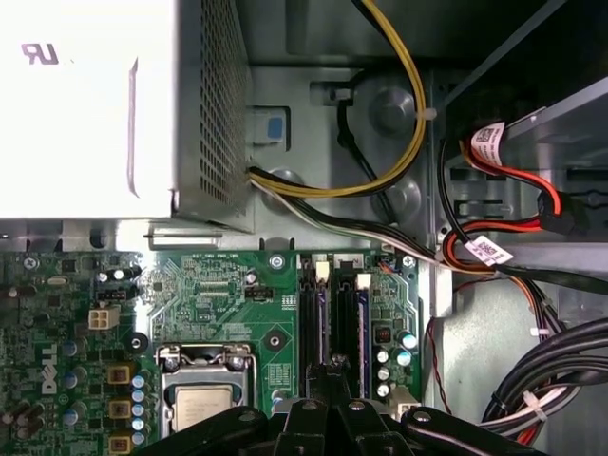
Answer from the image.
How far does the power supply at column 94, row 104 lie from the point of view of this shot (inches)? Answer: 2.6in.
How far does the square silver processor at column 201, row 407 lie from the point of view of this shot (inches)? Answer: 7.8in.
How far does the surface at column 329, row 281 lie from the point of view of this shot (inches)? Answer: 7.9in.
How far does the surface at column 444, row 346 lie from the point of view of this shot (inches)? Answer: 8.9in.
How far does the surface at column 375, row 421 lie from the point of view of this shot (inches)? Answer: 3.9in.
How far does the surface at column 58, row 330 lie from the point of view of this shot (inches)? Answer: 7.9in.
